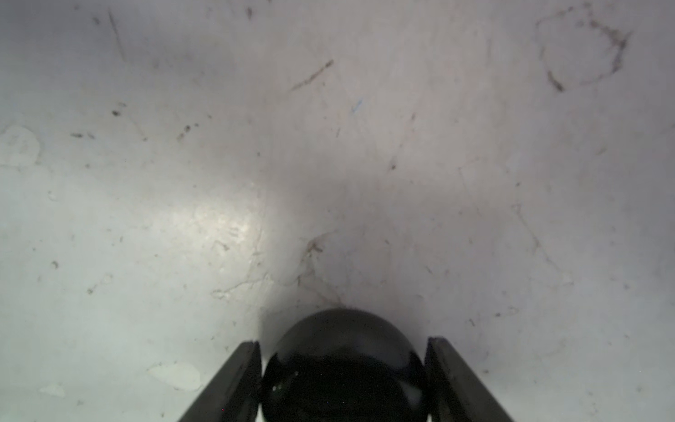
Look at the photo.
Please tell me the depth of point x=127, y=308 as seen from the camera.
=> 4.1 inches
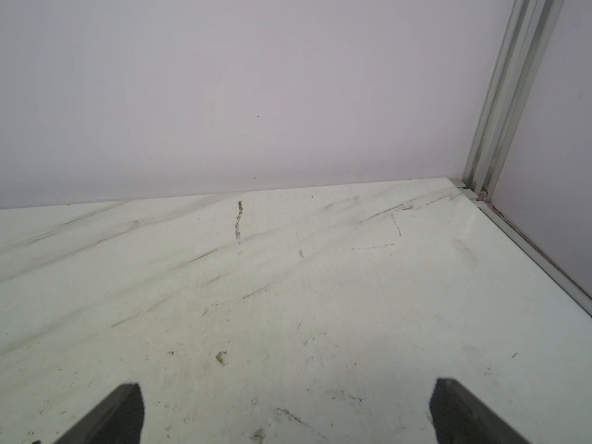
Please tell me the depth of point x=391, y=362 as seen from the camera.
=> 8.5 inches
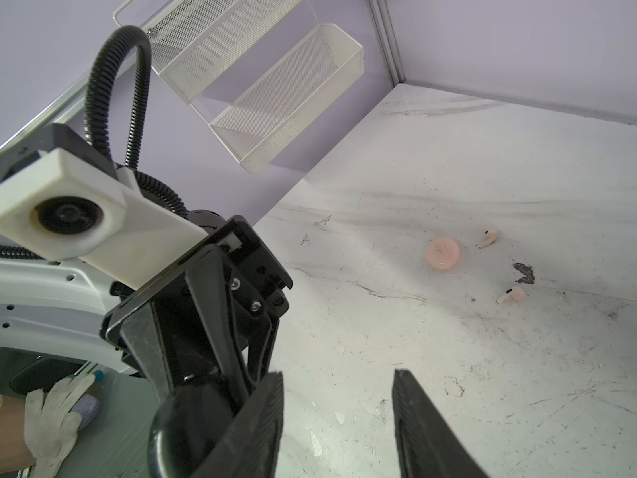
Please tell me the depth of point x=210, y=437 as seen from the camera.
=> 3.5 inches
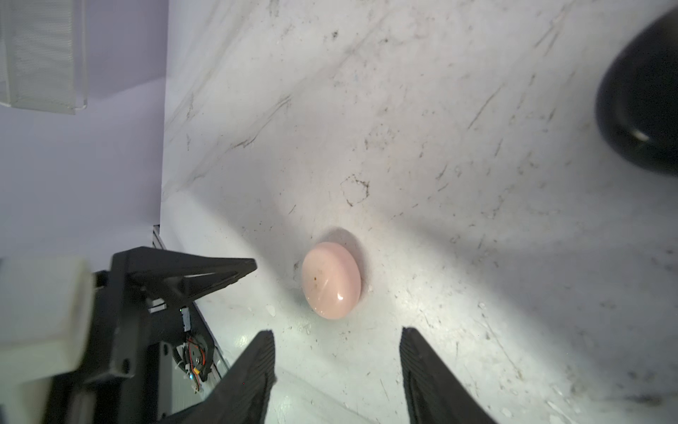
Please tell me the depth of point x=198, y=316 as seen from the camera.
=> 15.4 inches
